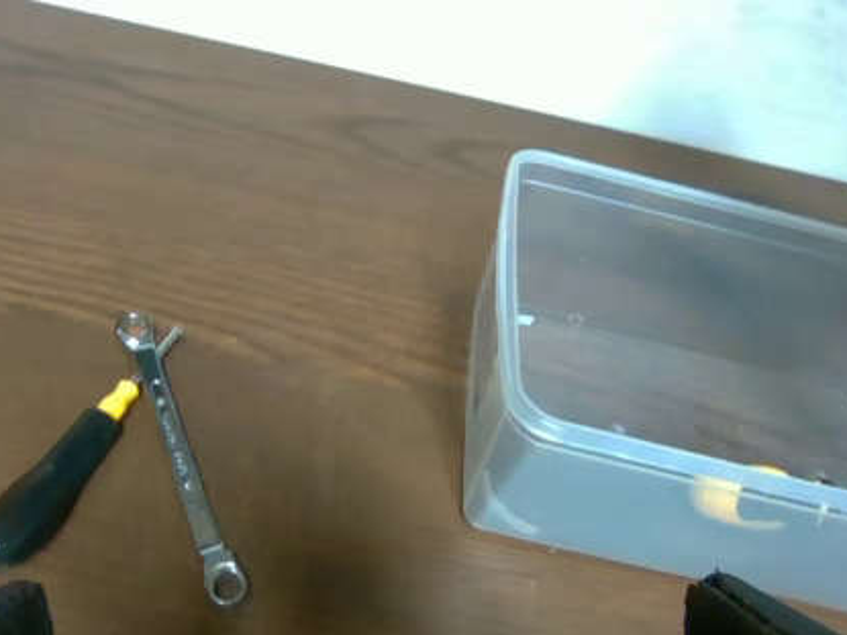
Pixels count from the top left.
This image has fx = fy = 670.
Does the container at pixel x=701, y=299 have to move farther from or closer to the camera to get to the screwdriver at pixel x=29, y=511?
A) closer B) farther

A)

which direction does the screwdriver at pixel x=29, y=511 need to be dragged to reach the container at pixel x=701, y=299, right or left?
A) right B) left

A)

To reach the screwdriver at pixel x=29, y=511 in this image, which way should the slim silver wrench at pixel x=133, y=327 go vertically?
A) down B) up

A)

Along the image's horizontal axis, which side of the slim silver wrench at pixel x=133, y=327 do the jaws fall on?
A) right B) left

A)

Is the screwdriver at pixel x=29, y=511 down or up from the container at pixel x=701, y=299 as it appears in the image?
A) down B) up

A)

